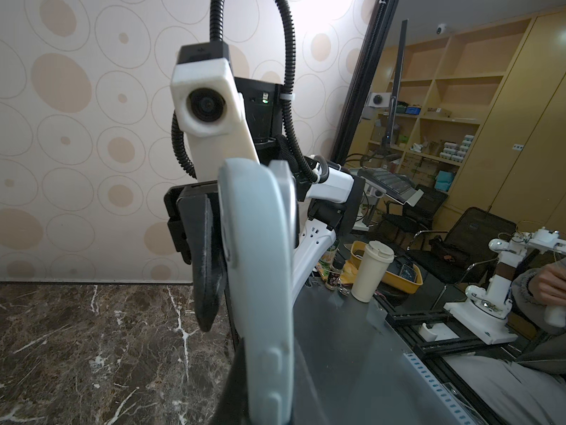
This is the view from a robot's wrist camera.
The point at (232, 142) sits 0.148m from the camera.
The segment joining the point at (202, 157) and the point at (545, 407) has a length of 1.028m.
The point at (202, 157) lies at roughly 0.153m from the camera.
